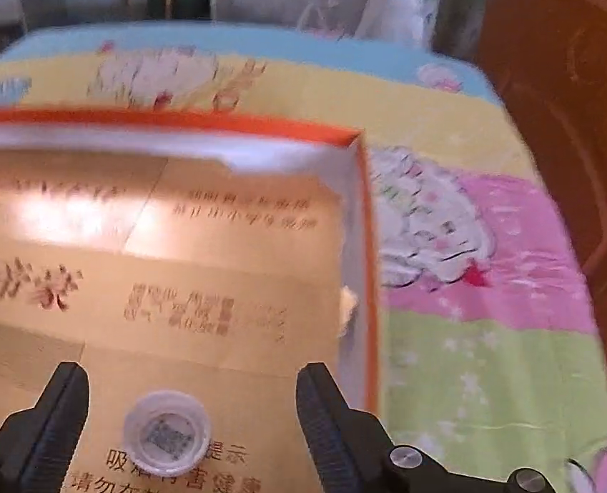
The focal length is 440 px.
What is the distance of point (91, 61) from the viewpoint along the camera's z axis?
13.79 inches

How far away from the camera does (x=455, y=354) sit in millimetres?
187

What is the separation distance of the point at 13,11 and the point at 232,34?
160.8 centimetres

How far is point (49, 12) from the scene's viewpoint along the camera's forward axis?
4.919ft

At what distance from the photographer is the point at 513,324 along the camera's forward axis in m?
0.203

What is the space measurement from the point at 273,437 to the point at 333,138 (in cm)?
15.7

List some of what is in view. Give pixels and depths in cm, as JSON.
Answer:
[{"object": "white cap", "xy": [169, 436], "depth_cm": 13.2}, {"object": "bench", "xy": [490, 340], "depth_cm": 19.5}]

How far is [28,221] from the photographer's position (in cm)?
19.6

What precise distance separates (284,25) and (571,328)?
196.6cm

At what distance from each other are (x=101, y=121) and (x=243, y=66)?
16.3cm

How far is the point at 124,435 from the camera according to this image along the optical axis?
13.0 centimetres

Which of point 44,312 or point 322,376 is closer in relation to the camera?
point 322,376

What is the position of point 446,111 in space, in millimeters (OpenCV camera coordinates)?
(125, -111, 347)

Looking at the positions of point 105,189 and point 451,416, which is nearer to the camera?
point 451,416

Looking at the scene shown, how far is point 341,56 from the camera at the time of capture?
1.313 ft

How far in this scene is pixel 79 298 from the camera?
171 mm

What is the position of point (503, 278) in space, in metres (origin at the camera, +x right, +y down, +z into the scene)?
(0.111, 0.016, 0.223)

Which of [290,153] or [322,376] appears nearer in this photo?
[322,376]
